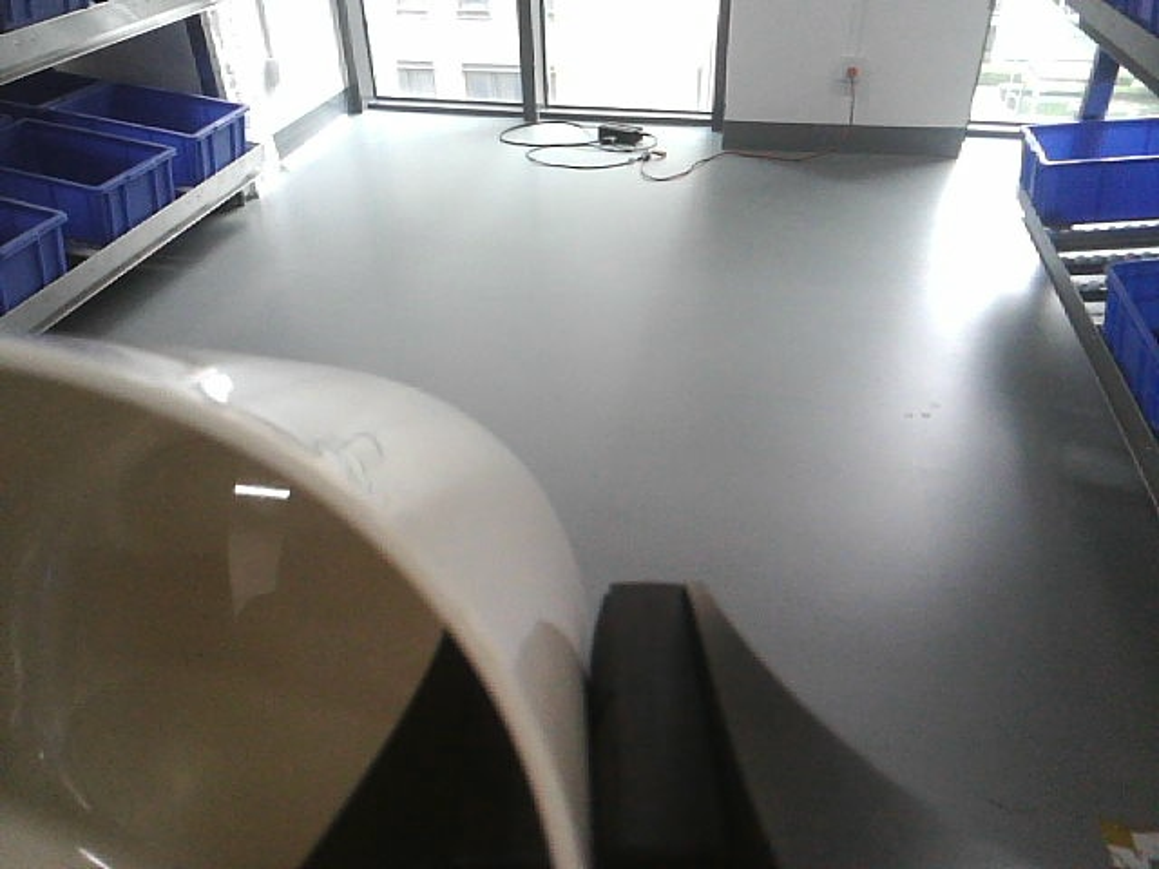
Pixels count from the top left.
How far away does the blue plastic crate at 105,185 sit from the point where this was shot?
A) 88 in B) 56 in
A
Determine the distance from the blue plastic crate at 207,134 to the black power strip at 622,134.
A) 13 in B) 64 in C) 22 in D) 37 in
B
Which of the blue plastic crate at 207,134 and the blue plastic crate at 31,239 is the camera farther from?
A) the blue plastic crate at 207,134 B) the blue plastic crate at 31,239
A
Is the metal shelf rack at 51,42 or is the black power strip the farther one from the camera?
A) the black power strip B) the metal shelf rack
A
